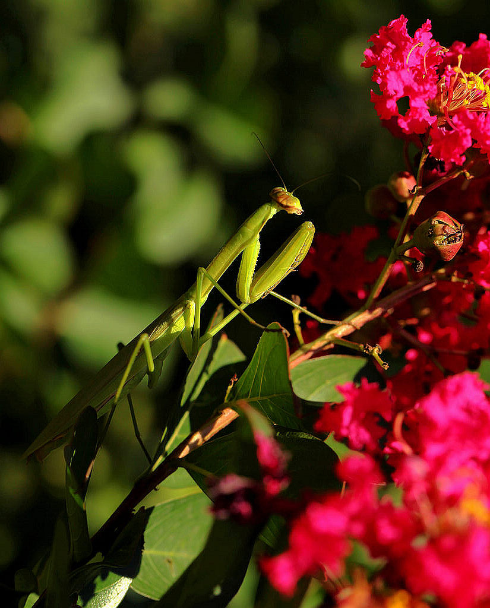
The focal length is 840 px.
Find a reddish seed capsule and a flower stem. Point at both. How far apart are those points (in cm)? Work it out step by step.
Reddish seed capsule: pixel (439, 236), depth: about 15.1 cm
Flower stem: pixel (401, 232), depth: about 16.0 cm
Offset across the image: about 0.5 cm
Depth offset = 16.0 - 15.1 = 0.9 cm
Total distance = sqrt(offset across the image^2 + depth offset^2) = sqrt(0.5^2 + 0.9^2) = 1.0 cm
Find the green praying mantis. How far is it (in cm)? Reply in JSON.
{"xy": [188, 316], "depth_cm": 19.4}
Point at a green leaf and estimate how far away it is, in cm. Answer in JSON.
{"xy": [80, 480], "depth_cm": 14.3}
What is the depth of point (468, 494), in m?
0.11
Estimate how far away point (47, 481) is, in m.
0.24
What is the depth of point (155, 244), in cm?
24.1
